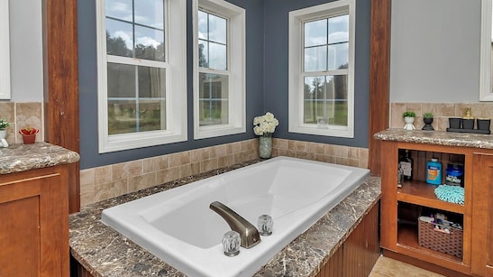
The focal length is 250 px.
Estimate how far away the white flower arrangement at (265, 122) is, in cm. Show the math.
Edges: (252, 123), (278, 123)
Real size: about 29.8 cm
Size in the image = 278 - 252 = 26 px
Distance from the camera = focal length * real size / size in the image = 250 * 29.8 / 26 = 286.5 cm
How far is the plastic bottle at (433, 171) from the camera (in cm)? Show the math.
Edges: (434, 158), (433, 185)
Real size: about 22.0 cm
Size in the image = sqrt((434 - 433)^2 + (185 - 158)^2) = 27 px
Distance from the camera = focal length * real size / size in the image = 250 * 22.0 / 27 = 203.7 cm
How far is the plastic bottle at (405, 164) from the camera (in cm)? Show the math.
Edges: (405, 149), (406, 179)
Real size: about 25.5 cm
Size in the image = sqrt((406 - 405)^2 + (179 - 149)^2) = 30 px
Distance from the camera = focal length * real size / size in the image = 250 * 25.5 / 30 = 212.5 cm
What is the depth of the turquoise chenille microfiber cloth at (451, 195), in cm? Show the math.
Edges: (434, 191), (464, 196)
Real size: about 21.9 cm
Size in the image = sqrt((464 - 434)^2 + (196 - 191)^2) = 30 px
Distance from the camera = focal length * real size / size in the image = 250 * 21.9 / 30 = 182.5 cm
